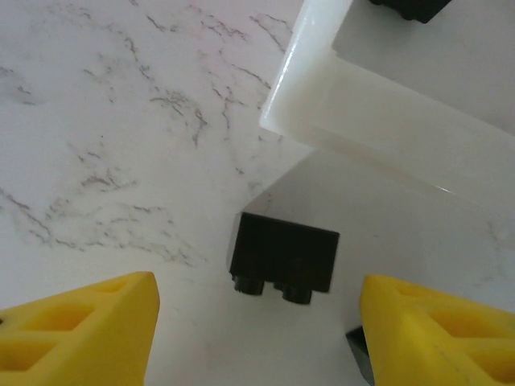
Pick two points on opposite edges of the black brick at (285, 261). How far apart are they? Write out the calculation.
Real span ≈ 3.4 cm
Endpoints: (233, 250), (332, 271)
Span in pixels = sqrt((332 - 233)^2 + (271 - 250)^2) = 101 px
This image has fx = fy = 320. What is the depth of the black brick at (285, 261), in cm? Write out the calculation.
Depth = focal length * real span / span in pixels = 320 * 3.4 / 101 = 10.8 cm
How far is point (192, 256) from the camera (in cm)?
12.2
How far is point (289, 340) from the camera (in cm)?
12.4
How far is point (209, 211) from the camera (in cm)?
12.5
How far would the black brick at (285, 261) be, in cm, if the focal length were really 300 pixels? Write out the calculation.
Depth = focal length * real span / span in pixels = 300 * 3.4 / 101 = 10.1 cm
